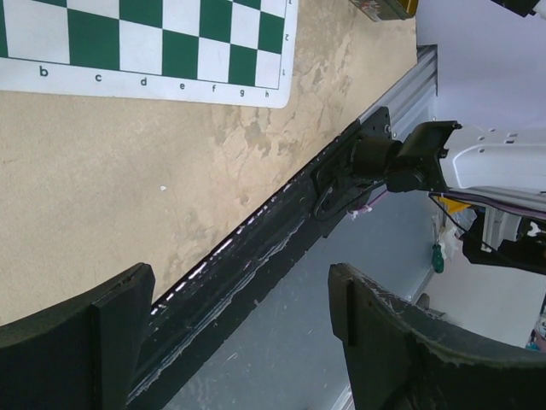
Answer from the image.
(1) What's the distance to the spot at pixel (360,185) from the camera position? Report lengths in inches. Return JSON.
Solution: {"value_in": 22.7}
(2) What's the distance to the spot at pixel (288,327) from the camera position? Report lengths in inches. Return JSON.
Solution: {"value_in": 21.5}
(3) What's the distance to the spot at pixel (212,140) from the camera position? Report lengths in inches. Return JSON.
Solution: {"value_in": 14.5}
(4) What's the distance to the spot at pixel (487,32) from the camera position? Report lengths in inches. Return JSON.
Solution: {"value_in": 24.0}
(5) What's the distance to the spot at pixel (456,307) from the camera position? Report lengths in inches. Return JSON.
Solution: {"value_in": 98.3}
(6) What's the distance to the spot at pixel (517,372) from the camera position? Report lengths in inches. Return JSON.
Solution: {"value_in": 1.8}
